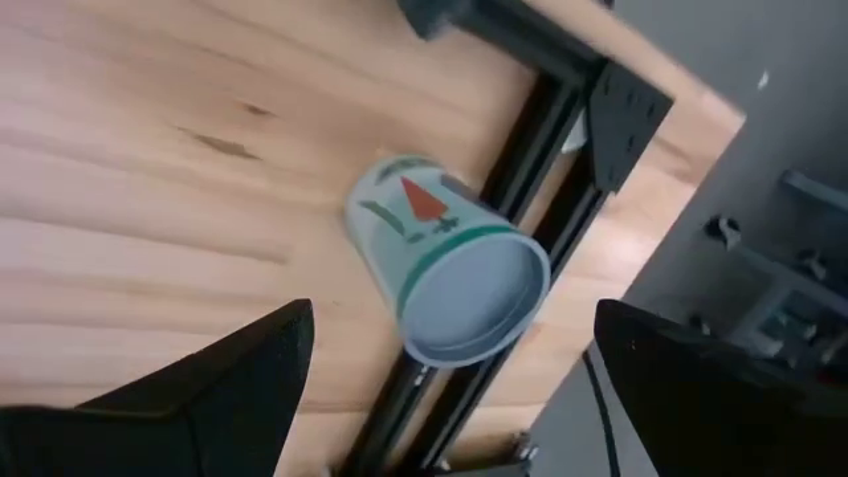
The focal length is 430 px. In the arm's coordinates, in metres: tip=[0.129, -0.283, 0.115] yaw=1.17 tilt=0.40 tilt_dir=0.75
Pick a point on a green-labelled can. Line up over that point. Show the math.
Green-labelled can: at (444, 259)
Where the gripper would land: (352, 162)
Gap right in the picture: about 0.011 m
Gap up in the picture: about -0.008 m
Picture right, in the arm's axes = (cos(yaw), sin(yaw)) = (cos(1.17), sin(1.17)) = (0.390, 0.921)
Picture up, in the arm's axes = (-sin(yaw), cos(yaw)) = (-0.921, 0.390)
Move = gap right * picture right + gap up * picture up = 0.011 * (0.390, 0.921) + (-0.008) * (-0.921, 0.390) = (0.012, 0.007) m
Goal = tip + move = (0.129, -0.283) + (0.012, 0.007) = (0.141, -0.276) m
Distance to move = sqrt(0.012^2 + 0.007^2) = 0.014 m
Lined up already (within 0.02 m)? 0.014 < 0.02, so yes
